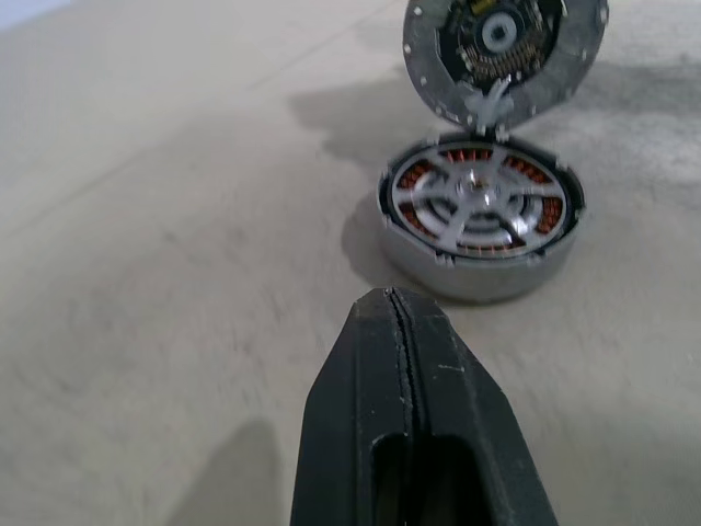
Pixel [145, 395] closer than pixel [335, 184]? yes
Say whether pixel [228, 219] sits closer to the lens than pixel [354, 379] does. no
Checking: how far is pixel [314, 161] from my camera right now? Tell me briefly. Estimated at 268 millimeters.
what depth is pixel [629, 95] at
Tell me briefly. Depth: 283 millimeters.
How far is pixel [268, 210] to pixel [314, 161]? Tell me briefly. The distance is about 48 millimeters.
Check whether the distance from the camera to pixel [268, 210] exceeds 600 millimeters. no
In the actual world, pixel [145, 395] is how far from pixel [354, 379]? Tell me briefly. Around 148 millimeters, point to point.
If you stretched a string from pixel [228, 219] straight to pixel [335, 184], how long would it be? Tell me briefly. Estimated: 65 millimeters.
